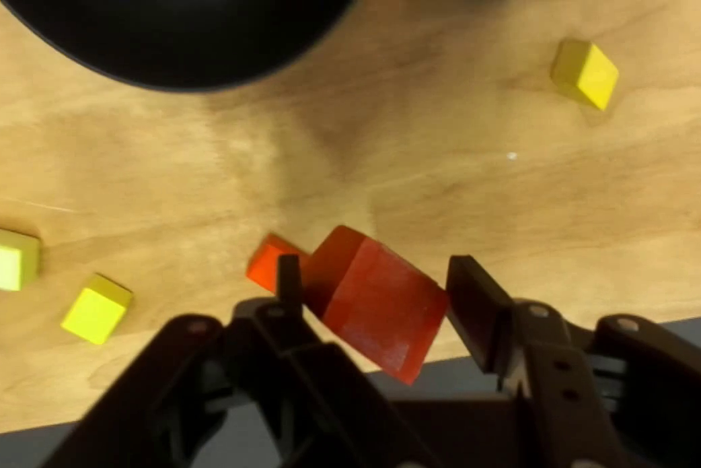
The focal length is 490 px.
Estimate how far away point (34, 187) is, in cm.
29.4
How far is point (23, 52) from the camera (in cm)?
25.9
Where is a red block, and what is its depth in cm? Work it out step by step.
Position in the image: (385, 303)
Opposite edges: (312, 255), (431, 342)
Size in pixels = √((431 − 312)² + (342 − 255)²) = 147 px
Real size ≈ 4.6 cm
Distance from the camera = focal length × real size / size in pixels = 490 × 4.6 / 147 = 15.3 cm
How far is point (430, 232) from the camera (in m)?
0.313
